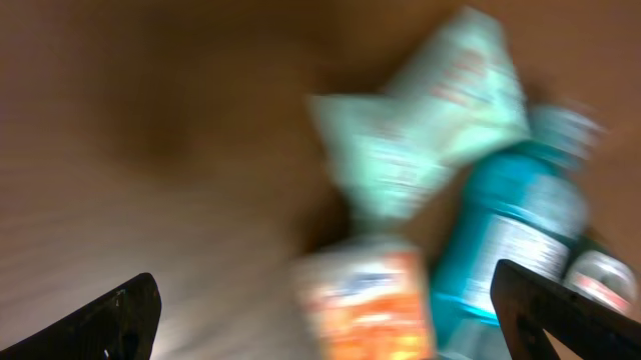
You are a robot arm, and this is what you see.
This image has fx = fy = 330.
How big is the sideways gap from the hand to the teal bottle @ x=511, y=240, and which way, in centimetres? Answer: Right 11.6 centimetres.
From where the fingers are now, what move reaches the pale green packet @ x=421, y=130? Give all three directions. (in centimetres) Answer: Right 5.5 centimetres, then up 2.2 centimetres, then forward 9.8 centimetres.
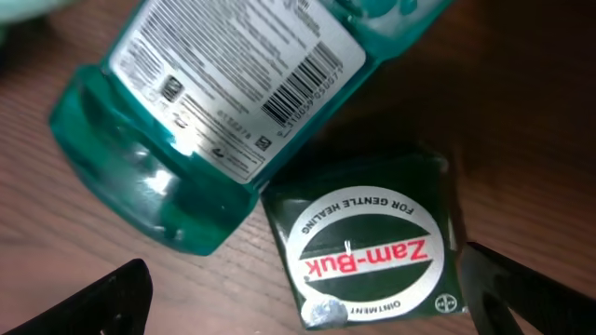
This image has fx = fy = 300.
How big is the sideways gap from the hand to the round white label @ x=362, y=247, and which way, in centimetres? Answer: Right 2.4 centimetres.
